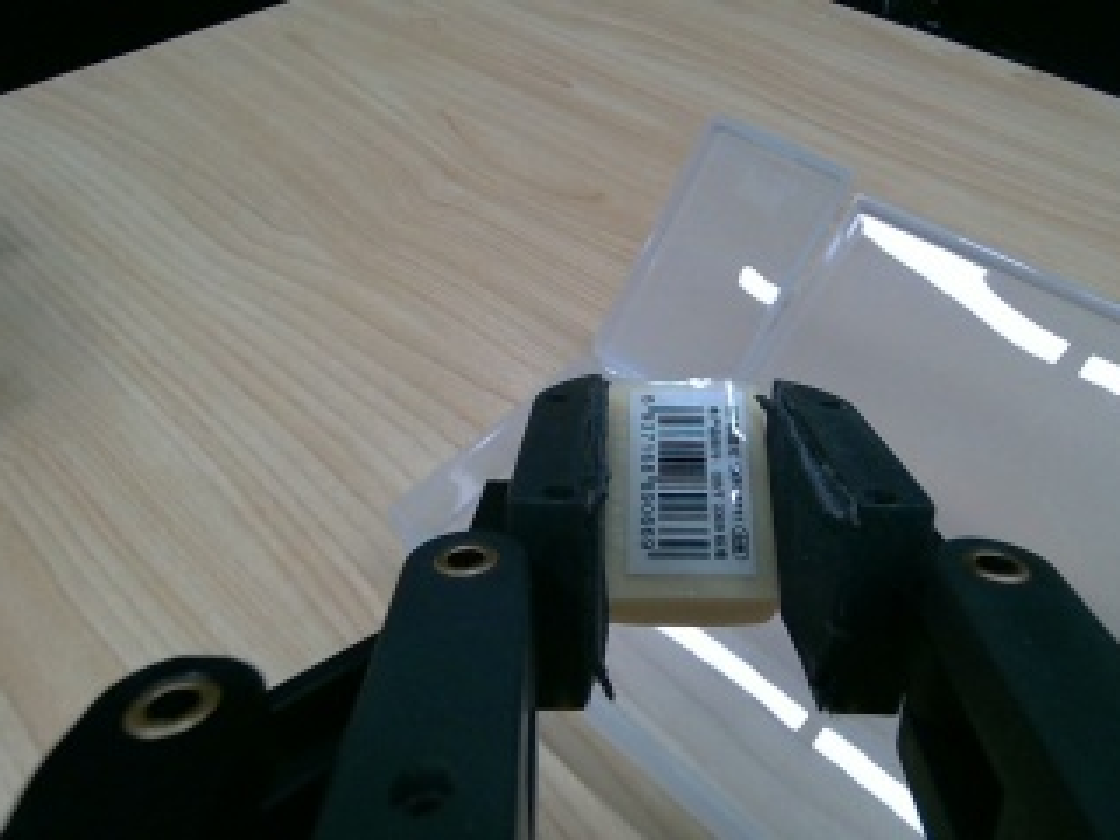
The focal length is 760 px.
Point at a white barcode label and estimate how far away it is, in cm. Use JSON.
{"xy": [691, 463], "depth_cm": 10.1}
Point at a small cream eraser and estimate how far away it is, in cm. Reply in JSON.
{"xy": [691, 537], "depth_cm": 9.4}
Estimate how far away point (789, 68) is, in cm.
38.1
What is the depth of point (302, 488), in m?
0.208
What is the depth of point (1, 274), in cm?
26.2
